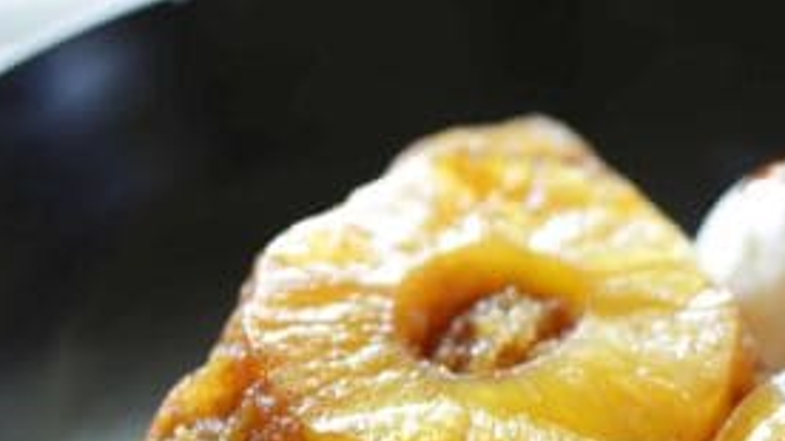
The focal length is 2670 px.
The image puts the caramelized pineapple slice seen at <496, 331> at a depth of 35.6 centimetres.
